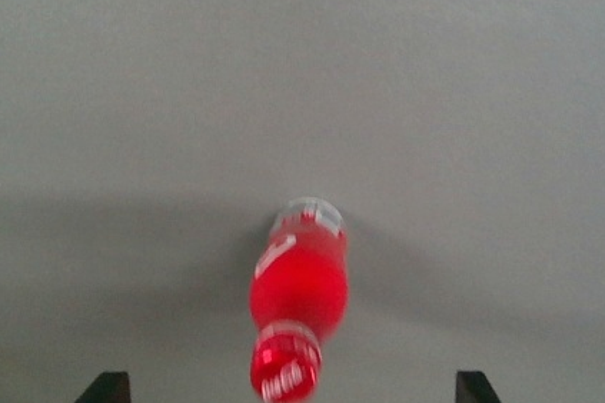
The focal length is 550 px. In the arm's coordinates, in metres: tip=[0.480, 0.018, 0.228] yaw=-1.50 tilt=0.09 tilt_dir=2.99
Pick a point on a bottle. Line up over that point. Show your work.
Bottle: at (296, 296)
Where the gripper would land: (307, 244)
Offset right in the image ~ -0.004 m
Offset up in the image ~ -0.011 m
Image right, in the arm's axes = (cos(yaw), sin(yaw)) = (cos(-1.50), sin(-1.50)) = (0.071, -0.997)
Image up, in the arm's axes = (-sin(yaw), cos(yaw)) = (0.997, 0.071)
Move = offset right * image right + offset up * image up = -0.004 * (0.071, -0.997) + (-0.011) * (0.997, 0.071) = (-0.011, 0.003) m
Goal = tip + move = (0.480, 0.018) + (-0.011, 0.003) = (0.469, 0.021) m
Length of the move = sqrt((-0.011)**2 + 0.003**2) = 0.011 m
Lined up before moving (within 0.02 m)? 0.011 < 0.02, so yes
